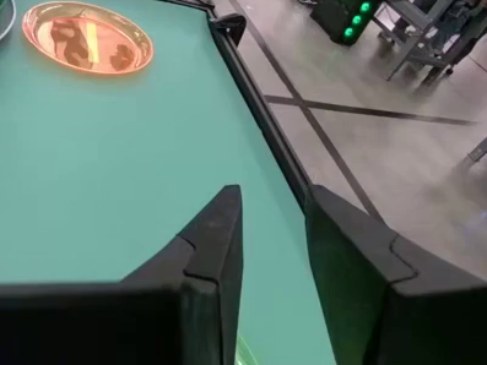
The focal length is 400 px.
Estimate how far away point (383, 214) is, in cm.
204.3
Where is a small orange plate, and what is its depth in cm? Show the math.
Location: (82, 34)
Edge pixels: (24, 17), (150, 59)
Apparent size = √((150 - 24)² + (59 - 17)²) = 133 px
Actual size ≈ 16.0 cm
Distance from the camera = focal length · actual size / apparent size = 400 · 16.0 / 133 = 48.1 cm
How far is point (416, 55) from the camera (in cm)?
352.5
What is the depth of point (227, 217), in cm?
8.3
